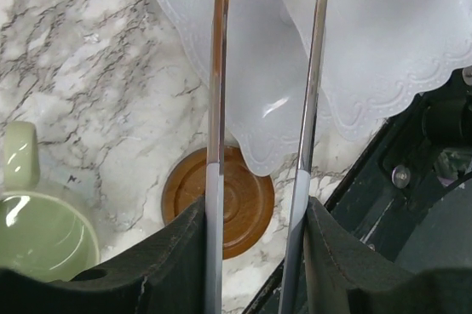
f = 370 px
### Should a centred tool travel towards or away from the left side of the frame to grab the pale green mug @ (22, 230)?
Towards.

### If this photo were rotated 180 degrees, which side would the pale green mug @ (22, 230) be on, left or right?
Right.

